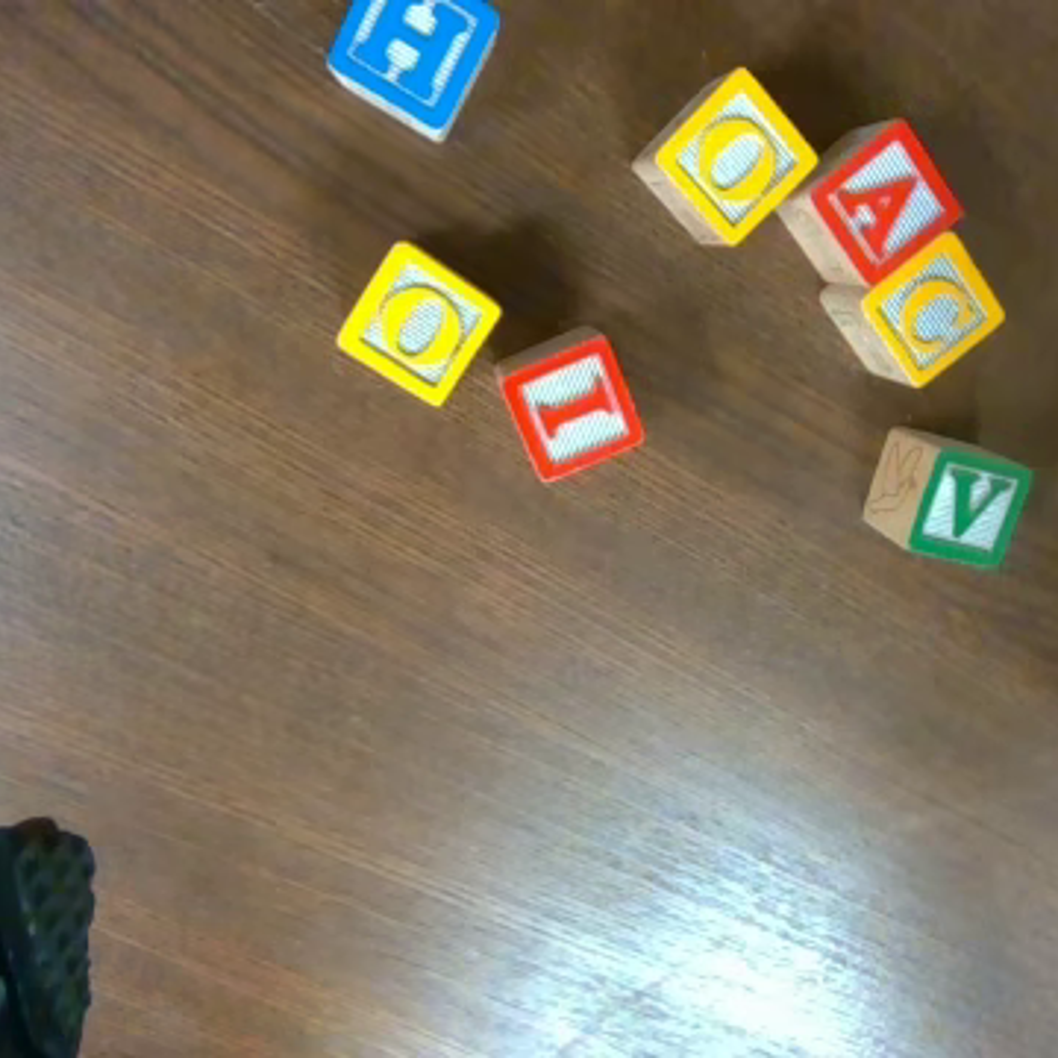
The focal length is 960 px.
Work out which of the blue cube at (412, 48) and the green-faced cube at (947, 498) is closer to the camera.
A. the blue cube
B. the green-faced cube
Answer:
A
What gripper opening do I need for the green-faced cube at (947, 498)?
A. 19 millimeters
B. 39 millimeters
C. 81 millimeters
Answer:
B
